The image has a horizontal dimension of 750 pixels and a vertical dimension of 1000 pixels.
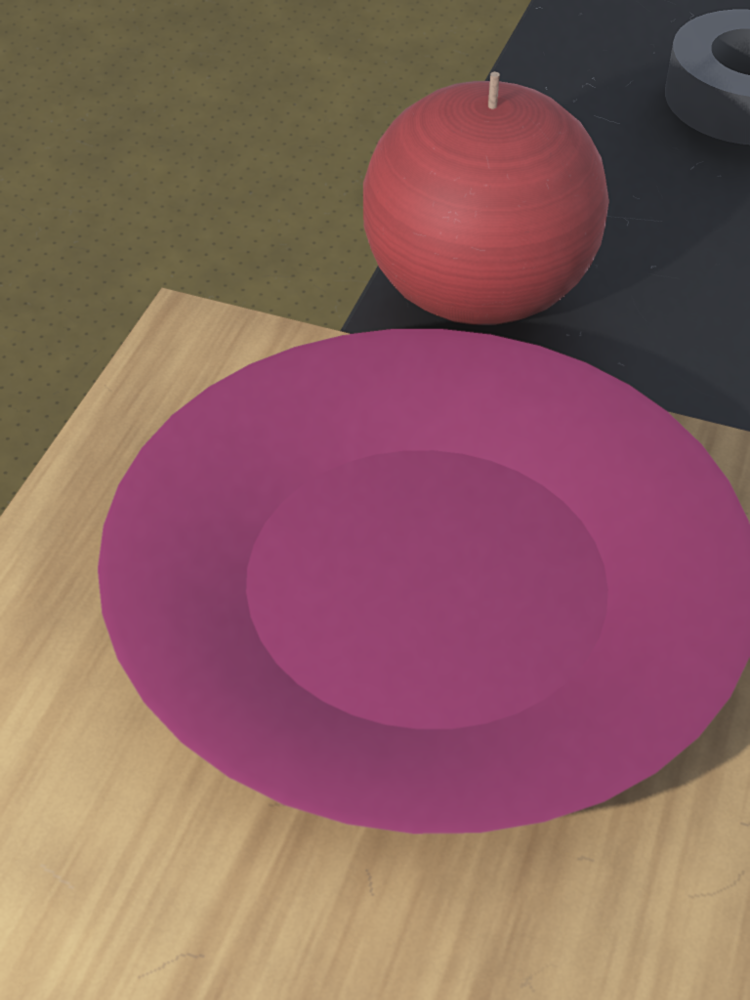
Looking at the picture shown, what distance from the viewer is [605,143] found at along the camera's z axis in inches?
21.14

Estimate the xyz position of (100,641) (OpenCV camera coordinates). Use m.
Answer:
(-0.069, 0.035, 0.384)

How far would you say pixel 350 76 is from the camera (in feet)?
5.807

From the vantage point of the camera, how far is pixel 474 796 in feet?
1.109

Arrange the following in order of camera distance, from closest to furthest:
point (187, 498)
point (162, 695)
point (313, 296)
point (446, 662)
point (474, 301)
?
point (162, 695), point (446, 662), point (187, 498), point (474, 301), point (313, 296)

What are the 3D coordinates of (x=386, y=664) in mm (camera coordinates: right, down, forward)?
(3, 40, 375)

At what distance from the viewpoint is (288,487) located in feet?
1.358

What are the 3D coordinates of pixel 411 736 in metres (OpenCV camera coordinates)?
(0.009, 0.056, 0.359)

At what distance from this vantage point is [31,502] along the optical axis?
41.6 cm

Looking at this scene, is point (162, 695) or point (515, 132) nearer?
point (162, 695)

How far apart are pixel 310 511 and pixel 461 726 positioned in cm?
7.8

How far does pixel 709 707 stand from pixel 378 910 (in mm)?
89

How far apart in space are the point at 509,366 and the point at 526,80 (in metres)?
0.176

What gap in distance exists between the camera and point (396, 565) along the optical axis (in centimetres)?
39.7

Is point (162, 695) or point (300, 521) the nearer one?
point (162, 695)

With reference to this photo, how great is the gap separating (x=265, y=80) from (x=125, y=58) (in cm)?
17.1

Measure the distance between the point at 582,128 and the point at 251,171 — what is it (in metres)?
1.237

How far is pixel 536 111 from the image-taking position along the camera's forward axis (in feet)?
1.419

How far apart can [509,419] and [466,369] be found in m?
0.020

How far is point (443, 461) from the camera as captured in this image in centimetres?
42.3

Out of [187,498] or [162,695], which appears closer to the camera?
[162,695]

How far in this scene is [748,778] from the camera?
35.9cm

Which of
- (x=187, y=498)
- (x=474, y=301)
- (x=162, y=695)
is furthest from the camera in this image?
(x=474, y=301)
